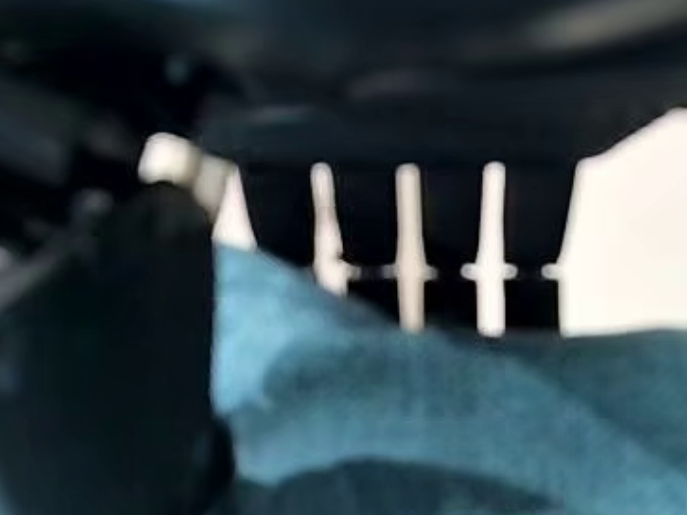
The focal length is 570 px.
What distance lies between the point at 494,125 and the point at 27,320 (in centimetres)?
6.1

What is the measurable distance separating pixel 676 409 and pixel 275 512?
7.7 cm

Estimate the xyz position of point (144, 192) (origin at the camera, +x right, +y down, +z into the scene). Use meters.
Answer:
(-0.025, -0.008, 0.079)

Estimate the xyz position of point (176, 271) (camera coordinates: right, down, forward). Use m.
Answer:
(-0.023, 0.002, 0.088)

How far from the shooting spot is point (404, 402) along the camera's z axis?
108mm

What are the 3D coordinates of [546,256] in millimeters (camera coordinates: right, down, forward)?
(45, 0, 121)

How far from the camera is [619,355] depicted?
0.347 ft

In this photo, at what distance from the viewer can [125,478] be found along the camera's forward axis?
0.091 metres

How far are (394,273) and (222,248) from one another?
3.6 centimetres

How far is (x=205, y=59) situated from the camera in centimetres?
6.6

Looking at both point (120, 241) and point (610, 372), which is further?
point (610, 372)

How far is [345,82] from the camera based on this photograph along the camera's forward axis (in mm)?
64

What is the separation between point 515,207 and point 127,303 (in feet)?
0.224

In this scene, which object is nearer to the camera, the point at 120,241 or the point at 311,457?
the point at 120,241

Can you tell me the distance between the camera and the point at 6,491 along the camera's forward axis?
0.079 metres

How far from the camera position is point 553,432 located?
10.0cm

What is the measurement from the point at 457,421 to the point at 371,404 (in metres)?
0.017

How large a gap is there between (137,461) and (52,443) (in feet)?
0.052

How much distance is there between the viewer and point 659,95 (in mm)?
65

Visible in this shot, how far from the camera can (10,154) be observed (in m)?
0.076

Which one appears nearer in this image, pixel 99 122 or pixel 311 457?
pixel 99 122
